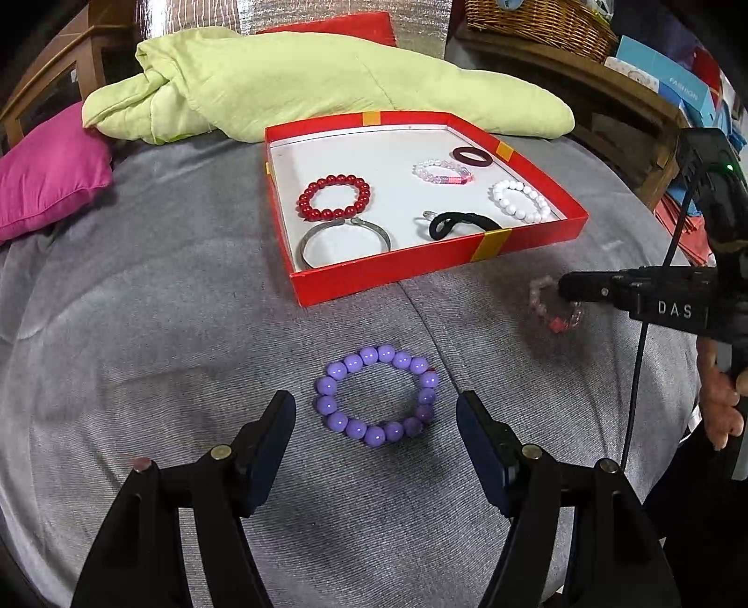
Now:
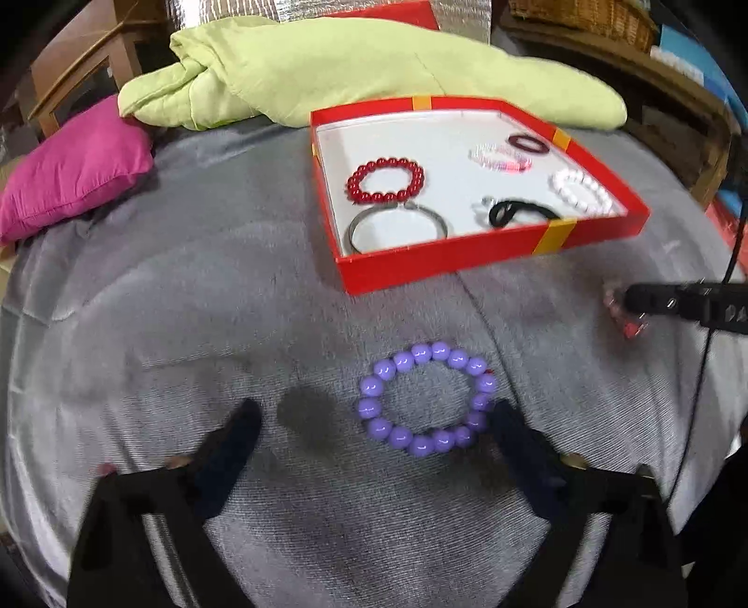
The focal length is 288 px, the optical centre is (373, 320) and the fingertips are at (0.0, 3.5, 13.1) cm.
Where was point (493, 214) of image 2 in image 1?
[434, 226]
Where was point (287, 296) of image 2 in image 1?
[246, 309]
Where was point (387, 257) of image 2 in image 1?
[335, 271]
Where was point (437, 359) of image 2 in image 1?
[383, 360]
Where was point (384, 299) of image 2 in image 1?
[333, 308]
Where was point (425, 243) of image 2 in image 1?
[370, 257]
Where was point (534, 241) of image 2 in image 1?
[471, 249]
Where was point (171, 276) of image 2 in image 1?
[136, 292]
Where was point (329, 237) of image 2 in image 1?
[283, 253]
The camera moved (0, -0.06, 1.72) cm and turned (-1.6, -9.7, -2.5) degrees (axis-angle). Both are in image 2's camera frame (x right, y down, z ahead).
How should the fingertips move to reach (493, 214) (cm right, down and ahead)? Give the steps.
Same point in image 1: (434, 226)
Lens distortion: too large to triangulate
Depth by eye ≈ 16.6 cm
Right of the camera ≈ 7.8 cm
Down from the camera ≈ -6.9 cm
From the fingertips = (right, down, depth) − fingertips = (7.8, -6.9, 16.6) − (0.0, 3.5, 13.1) = (7.8, -10.4, 3.5) cm
Would the fingertips close on that exact spot? no
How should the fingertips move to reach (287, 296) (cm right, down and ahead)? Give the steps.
Same point in image 1: (246, 309)
Lens distortion: too large to triangulate
Depth by eye ≈ 15.9 cm
Right of the camera ≈ -4.9 cm
Down from the camera ≈ -1.4 cm
From the fingertips = (right, down, depth) − fingertips = (-4.9, -1.4, 15.9) − (0.0, 3.5, 13.1) = (-4.9, -4.9, 2.8) cm
Would the fingertips close on that exact spot? no
